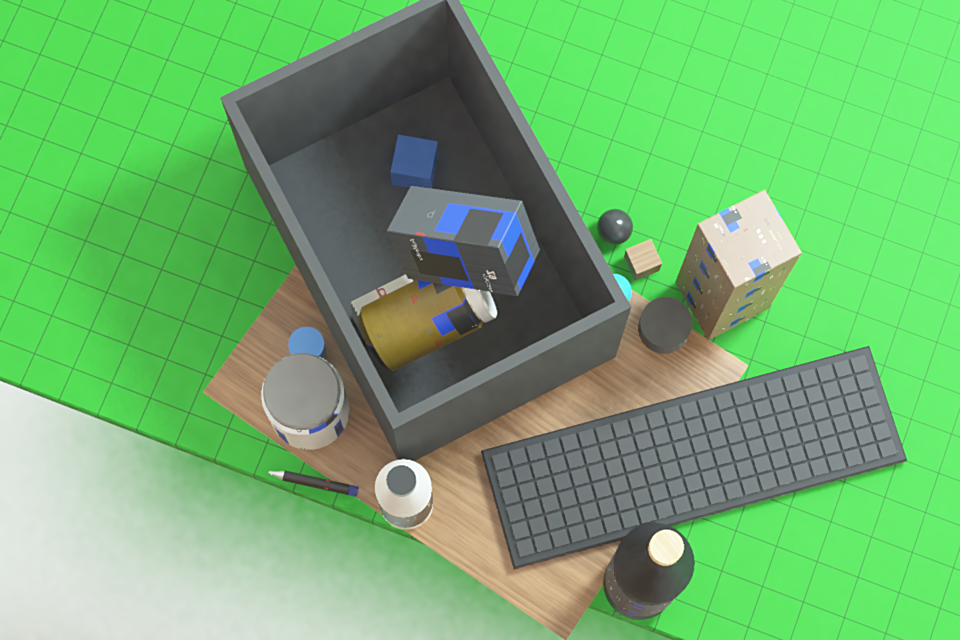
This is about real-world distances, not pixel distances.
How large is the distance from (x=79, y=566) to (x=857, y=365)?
1181 millimetres

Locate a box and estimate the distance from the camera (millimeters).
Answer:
[464, 240], 1850 millimeters

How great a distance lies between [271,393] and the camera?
1.973 m

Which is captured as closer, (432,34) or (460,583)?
(432,34)

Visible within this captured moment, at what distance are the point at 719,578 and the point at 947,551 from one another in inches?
9.58

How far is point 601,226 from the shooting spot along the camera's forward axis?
210.1 cm

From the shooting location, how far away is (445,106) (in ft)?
7.099

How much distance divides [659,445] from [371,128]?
476mm

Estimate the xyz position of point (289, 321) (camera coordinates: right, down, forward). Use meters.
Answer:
(-0.207, 0.002, 2.106)

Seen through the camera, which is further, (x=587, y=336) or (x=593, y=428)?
(x=593, y=428)

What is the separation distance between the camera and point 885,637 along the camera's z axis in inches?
79.80

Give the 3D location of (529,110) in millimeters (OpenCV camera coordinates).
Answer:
(55, -234, 2167)

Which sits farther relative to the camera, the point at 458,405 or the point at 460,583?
the point at 460,583

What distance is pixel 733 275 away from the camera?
6.203 feet

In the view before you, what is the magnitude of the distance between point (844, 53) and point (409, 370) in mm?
609

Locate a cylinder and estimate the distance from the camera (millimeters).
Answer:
(307,342), 2068 millimeters

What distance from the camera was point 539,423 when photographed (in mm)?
2080

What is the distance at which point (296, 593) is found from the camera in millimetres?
2691

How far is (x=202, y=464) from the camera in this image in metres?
2.734
